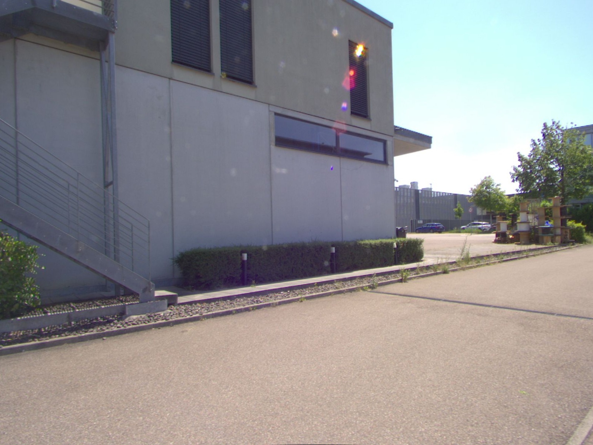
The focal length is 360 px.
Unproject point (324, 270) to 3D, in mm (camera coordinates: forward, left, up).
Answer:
(10239, -789, -1313)

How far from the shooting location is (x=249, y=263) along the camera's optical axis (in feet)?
28.9

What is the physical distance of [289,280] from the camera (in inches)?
365

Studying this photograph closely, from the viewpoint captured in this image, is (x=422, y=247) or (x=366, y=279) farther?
(x=422, y=247)

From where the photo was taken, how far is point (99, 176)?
798cm

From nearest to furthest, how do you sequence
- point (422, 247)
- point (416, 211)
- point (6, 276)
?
point (6, 276), point (422, 247), point (416, 211)

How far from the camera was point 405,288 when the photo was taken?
29.1ft

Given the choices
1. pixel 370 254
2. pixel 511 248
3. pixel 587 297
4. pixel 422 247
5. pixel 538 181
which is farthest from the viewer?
pixel 538 181

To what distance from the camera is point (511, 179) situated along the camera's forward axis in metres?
35.5

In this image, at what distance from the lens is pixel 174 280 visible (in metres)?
8.80

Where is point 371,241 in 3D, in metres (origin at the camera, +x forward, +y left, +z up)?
(11.55, -2.40, -0.57)

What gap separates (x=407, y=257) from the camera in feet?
42.0

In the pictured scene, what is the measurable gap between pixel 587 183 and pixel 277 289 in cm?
3619

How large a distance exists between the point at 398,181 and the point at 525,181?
2580 cm

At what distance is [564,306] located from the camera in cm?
613

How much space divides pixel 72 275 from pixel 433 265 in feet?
32.9

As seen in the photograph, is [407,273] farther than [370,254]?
No

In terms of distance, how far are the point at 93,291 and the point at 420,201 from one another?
77.5 metres

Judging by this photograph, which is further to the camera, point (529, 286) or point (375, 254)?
point (375, 254)

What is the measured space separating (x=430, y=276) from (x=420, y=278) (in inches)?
21.4

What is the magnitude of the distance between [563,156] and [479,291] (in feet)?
100

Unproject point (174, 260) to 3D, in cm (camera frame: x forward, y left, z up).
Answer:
(884, 292, -88)

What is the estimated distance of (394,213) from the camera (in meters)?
14.3
